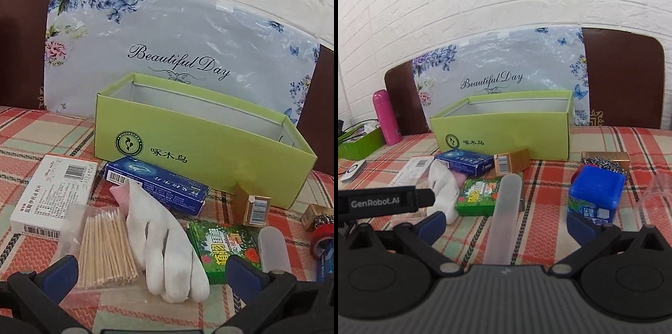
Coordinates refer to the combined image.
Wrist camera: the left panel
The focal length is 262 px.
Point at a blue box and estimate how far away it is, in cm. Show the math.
Position in the image: (159, 185)
Opposite edges: (106, 165), (204, 202)
Apparent size = sqrt((204 - 106)^2 + (202 - 165)^2) = 105 px
Physical size: about 11.2 cm
Distance = focal length * physical size / apparent size = 262 * 11.2 / 105 = 27.9 cm
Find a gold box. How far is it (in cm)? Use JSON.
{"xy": [252, 208], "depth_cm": 23.6}
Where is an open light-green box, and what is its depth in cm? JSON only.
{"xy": [201, 153], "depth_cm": 30.6}
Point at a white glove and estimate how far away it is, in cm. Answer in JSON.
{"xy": [169, 248], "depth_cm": 20.6}
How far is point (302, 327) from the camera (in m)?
0.055
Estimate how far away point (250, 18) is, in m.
0.337
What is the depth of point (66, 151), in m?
0.340
